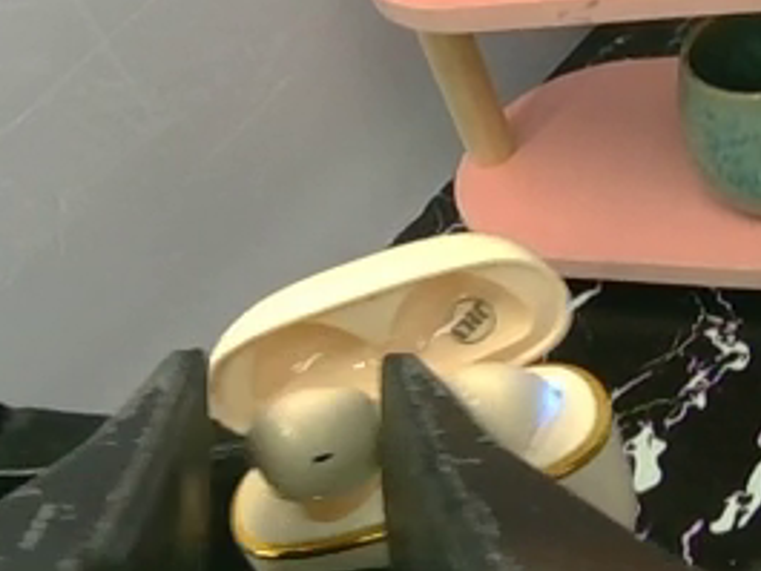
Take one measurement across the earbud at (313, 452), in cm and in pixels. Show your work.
Real size ≈ 1.4 cm
Opposite edges: (313, 388), (313, 497)
Size in pixels = 497 - 388 = 109 px
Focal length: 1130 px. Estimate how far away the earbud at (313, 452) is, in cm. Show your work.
Depth = focal length · real size / size in pixels = 1130 · 1.4 / 109 = 14.5 cm
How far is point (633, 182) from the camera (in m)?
0.638
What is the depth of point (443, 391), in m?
0.127
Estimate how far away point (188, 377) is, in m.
0.134
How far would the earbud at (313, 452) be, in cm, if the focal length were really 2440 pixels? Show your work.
Depth = focal length · real size / size in pixels = 2440 · 1.4 / 109 = 31.3 cm
